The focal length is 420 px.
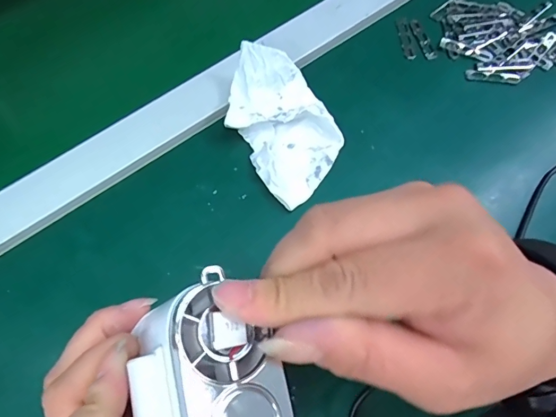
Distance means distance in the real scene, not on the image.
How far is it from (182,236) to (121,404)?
0.16 m

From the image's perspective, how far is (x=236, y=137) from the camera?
12.67 inches

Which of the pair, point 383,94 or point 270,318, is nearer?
point 270,318

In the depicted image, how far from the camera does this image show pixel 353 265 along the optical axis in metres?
0.13

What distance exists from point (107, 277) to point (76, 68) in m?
0.54

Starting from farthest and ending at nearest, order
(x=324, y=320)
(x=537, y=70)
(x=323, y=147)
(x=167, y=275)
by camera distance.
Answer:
(x=537, y=70), (x=323, y=147), (x=167, y=275), (x=324, y=320)

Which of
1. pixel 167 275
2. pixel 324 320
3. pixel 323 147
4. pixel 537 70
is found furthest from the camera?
pixel 537 70

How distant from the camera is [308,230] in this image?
0.466 feet

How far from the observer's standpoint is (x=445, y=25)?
0.37 meters

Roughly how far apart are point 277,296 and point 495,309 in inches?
2.63

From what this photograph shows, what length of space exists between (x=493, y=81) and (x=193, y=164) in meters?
0.25

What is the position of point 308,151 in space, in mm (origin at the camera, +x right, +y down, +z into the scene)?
(23, -42, 312)

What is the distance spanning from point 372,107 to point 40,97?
59.1 centimetres

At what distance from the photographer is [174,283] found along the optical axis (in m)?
0.28

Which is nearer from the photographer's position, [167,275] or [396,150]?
[167,275]

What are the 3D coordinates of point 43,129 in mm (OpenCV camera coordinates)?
(-391, -131, 681)

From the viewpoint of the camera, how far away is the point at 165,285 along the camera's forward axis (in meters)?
0.28

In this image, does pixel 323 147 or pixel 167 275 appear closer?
pixel 167 275

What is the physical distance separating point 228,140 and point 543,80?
0.863 feet

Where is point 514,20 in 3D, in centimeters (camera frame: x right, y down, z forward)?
(20.5, -16.4, 36.9)

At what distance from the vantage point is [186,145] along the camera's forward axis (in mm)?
321

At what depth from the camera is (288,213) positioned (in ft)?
0.97

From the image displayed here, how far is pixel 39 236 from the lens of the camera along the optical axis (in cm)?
28.9
